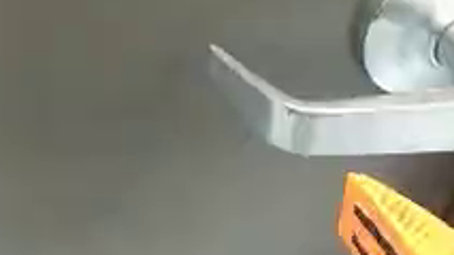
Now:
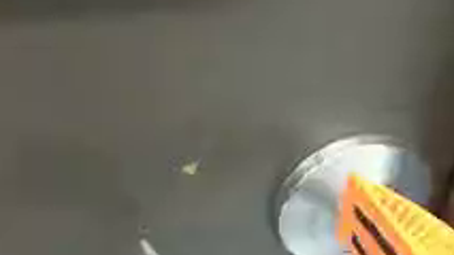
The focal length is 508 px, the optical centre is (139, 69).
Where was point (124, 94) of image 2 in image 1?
out of view
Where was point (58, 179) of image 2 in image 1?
out of view
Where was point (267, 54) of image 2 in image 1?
out of view
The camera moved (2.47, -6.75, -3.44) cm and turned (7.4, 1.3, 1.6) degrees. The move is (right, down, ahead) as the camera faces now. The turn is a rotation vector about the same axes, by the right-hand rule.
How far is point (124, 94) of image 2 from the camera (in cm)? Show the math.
Match in image 1: out of view, so can't triangulate
Estimated depth ≈ 23.0 cm
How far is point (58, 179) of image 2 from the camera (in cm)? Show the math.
Match in image 1: out of view, so can't triangulate
Estimated depth ≈ 24.7 cm
